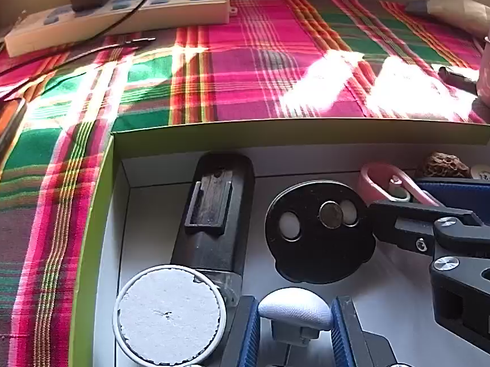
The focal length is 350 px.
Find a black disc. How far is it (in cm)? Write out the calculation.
Pixel: (330, 240)
Endpoints: (305, 182), (332, 282)
Size in pixels = sqrt((332 - 305)**2 + (282 - 182)**2) = 104 px
Physical size ~ 4.1 cm
Depth = focal length * physical size / size in pixels = 350 * 4.1 / 104 = 13.8 cm
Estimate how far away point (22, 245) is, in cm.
13.5
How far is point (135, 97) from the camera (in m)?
0.211
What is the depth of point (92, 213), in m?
0.109
